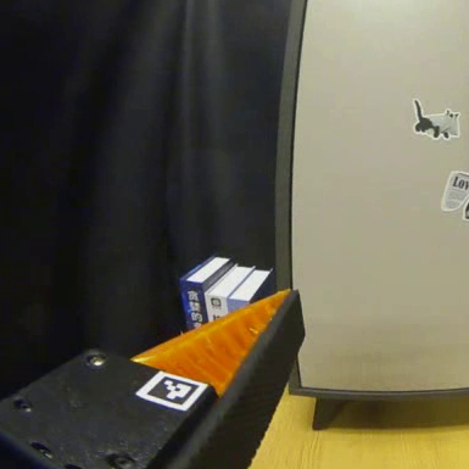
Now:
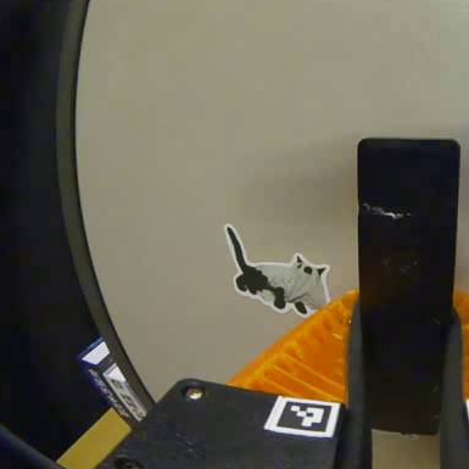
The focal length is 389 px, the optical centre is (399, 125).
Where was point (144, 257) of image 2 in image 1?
[345, 128]
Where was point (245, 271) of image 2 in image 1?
[415, 125]
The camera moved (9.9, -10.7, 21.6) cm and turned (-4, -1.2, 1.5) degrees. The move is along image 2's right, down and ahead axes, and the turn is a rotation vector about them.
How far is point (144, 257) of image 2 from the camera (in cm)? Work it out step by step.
In image 1: (345, 128)
Lens distortion: too large to triangulate
Depth by eye ≈ 17.4 cm
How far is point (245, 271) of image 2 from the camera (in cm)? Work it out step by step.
In image 1: (415, 125)
Lens distortion: too large to triangulate
Depth by eye ≈ 16.7 cm
